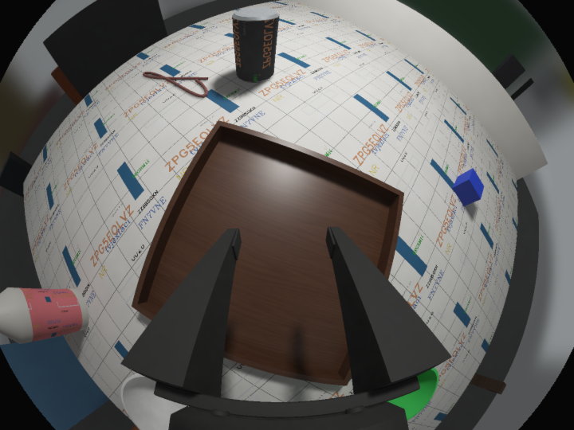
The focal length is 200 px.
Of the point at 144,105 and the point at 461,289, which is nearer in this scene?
the point at 461,289

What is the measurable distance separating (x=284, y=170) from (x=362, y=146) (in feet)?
0.41

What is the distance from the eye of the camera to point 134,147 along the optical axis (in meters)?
0.22

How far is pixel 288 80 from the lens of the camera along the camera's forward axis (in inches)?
11.10

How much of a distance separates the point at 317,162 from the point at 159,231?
19.5cm

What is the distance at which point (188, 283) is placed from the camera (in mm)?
72

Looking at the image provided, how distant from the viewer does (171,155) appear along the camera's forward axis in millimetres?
225

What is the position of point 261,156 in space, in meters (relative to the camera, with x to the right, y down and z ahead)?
(-0.032, -0.072, 0.234)

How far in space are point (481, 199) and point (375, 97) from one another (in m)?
0.32

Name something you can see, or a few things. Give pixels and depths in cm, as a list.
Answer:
- can (255,43): 19.6 cm
- tray (275,246): 20.8 cm
- cube (468,187): 23.5 cm

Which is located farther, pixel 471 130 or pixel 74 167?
pixel 471 130

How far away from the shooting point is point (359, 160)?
25.3 cm

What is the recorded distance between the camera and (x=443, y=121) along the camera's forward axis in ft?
1.05

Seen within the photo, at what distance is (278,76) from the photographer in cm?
28.3

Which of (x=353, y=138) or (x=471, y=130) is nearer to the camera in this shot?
(x=353, y=138)

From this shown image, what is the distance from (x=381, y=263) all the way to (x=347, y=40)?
0.56m

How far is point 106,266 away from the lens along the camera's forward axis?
6.96 inches

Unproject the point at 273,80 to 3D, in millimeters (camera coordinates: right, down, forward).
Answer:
(-22, -227, 279)
